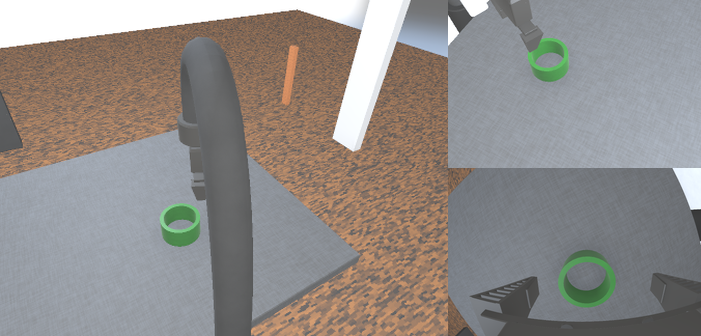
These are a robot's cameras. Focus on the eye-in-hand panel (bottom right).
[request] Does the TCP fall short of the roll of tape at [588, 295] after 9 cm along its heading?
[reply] yes
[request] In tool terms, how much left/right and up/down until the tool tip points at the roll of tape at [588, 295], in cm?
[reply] 0.1 cm left / 9.1 cm down
